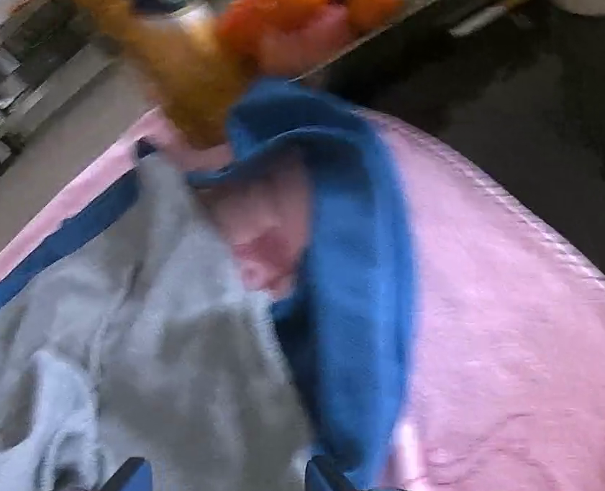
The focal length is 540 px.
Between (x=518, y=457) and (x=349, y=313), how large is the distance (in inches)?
3.41

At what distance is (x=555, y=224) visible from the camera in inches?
8.76

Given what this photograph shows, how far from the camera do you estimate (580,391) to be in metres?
0.177

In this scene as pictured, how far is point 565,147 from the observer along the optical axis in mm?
243

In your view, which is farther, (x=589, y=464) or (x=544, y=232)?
(x=544, y=232)

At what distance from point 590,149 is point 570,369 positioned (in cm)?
11.4

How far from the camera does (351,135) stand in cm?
27.5

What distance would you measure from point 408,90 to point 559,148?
104 mm

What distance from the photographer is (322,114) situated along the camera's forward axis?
0.963ft

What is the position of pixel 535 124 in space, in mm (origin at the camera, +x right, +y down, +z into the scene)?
(122, -67, 260)

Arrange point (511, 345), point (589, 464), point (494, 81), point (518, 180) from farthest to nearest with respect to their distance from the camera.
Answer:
1. point (494, 81)
2. point (518, 180)
3. point (511, 345)
4. point (589, 464)

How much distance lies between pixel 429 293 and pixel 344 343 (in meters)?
0.052

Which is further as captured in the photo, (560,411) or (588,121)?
(588,121)

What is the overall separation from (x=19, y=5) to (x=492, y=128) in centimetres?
215.9

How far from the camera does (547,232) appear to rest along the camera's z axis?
0.222 meters

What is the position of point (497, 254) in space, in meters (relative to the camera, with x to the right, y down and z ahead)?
(0.086, 0.002, 0.228)

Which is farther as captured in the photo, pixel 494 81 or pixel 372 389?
pixel 494 81

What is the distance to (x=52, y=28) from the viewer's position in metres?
1.941

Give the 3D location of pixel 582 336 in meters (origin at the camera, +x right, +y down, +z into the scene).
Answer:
(0.111, 0.030, 0.189)

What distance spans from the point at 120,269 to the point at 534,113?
0.854ft

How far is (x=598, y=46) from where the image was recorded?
0.891 ft

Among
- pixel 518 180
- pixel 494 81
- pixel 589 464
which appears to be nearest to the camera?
pixel 589 464

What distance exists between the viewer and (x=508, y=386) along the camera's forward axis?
19.2 cm
